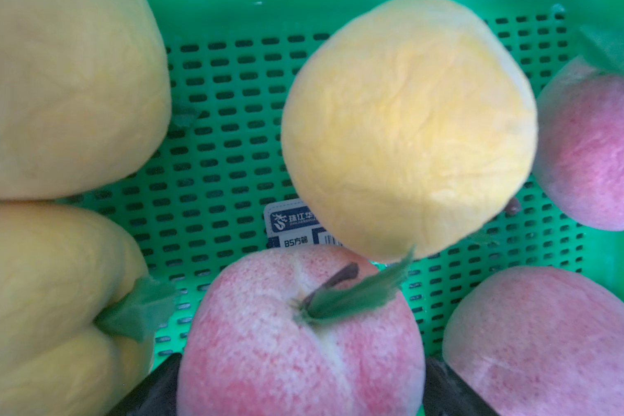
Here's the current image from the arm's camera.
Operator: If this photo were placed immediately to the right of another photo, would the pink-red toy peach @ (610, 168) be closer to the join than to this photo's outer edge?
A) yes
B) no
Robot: B) no
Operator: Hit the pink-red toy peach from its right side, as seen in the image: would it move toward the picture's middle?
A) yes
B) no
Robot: A) yes
